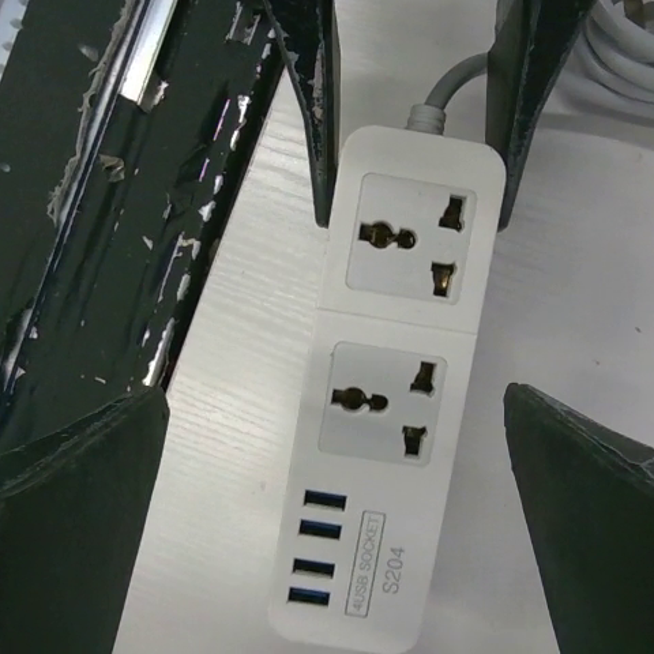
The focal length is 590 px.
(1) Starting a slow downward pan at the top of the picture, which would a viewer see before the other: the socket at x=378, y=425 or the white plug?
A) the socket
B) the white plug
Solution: B
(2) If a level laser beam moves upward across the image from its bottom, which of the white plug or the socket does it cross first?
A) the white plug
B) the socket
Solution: B
